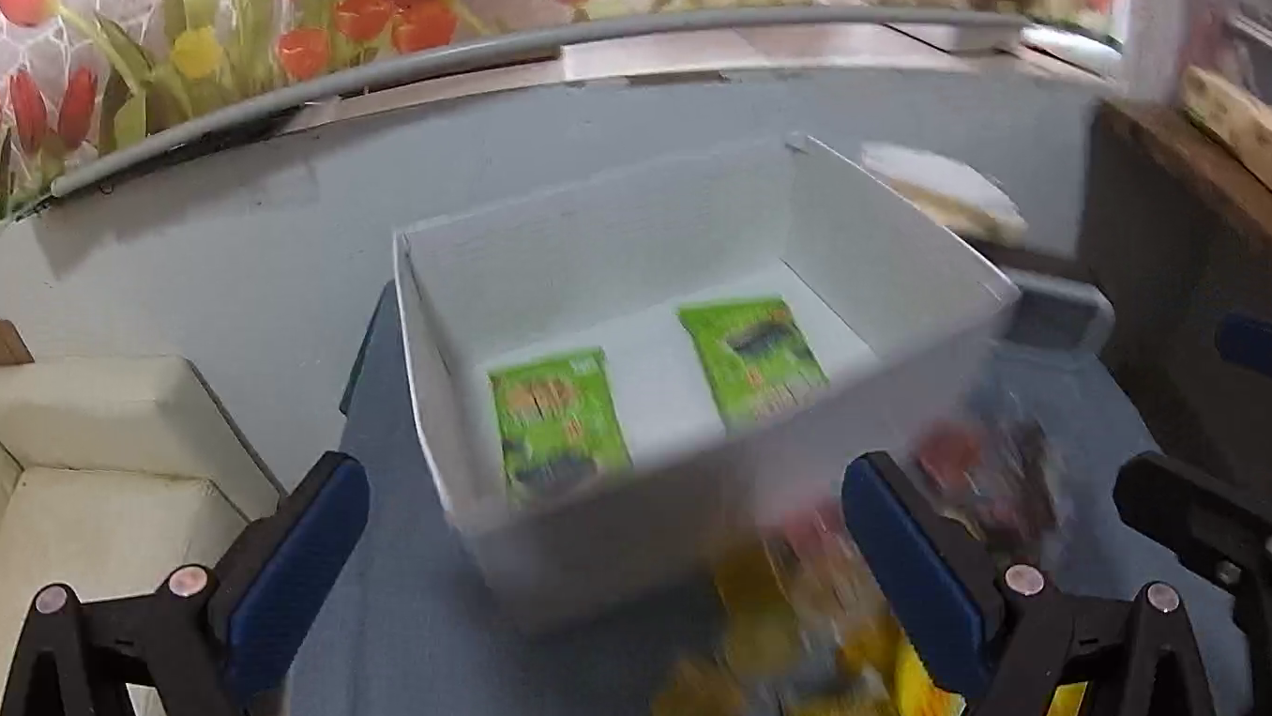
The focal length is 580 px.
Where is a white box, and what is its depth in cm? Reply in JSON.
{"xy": [899, 311], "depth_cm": 34.2}
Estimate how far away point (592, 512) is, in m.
0.198
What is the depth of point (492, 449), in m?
0.332
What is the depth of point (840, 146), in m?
0.544
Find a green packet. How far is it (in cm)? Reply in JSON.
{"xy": [554, 408], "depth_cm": 35.0}
